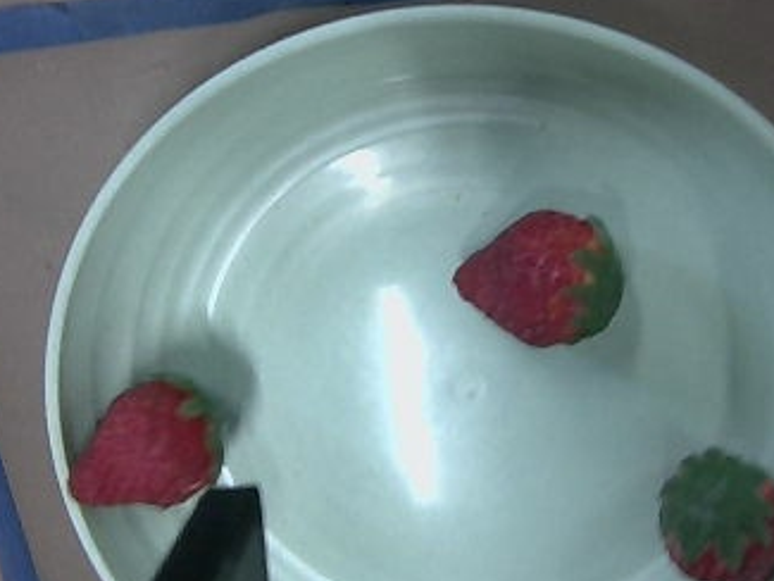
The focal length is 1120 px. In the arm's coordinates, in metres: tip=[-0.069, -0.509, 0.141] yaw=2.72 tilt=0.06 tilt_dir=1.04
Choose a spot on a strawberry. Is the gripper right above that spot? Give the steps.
Strawberry: at (548, 279)
Spot straight below the gripper: (580, 313)
Offset right in the picture ~ -0.007 m
Offset up in the picture ~ 0.008 m
Picture right, in the arm's axes = (cos(yaw), sin(yaw)) = (cos(2.72), sin(2.72)) = (-0.912, 0.409)
Picture up, in the arm's axes = (-sin(yaw), cos(yaw)) = (-0.409, -0.912)
Move = offset right * picture right + offset up * picture up = -0.007 * (-0.912, 0.409) + 0.008 * (-0.409, -0.912) = (0.003, -0.010) m
New position = tip + move = (-0.069, -0.509) + (0.003, -0.010) = (-0.066, -0.519) m
Length of the move = sqrt(0.003**2 + (-0.010)**2) = 0.010 m
Lined up (within 0.02 m)? 0.010 < 0.02, so yes
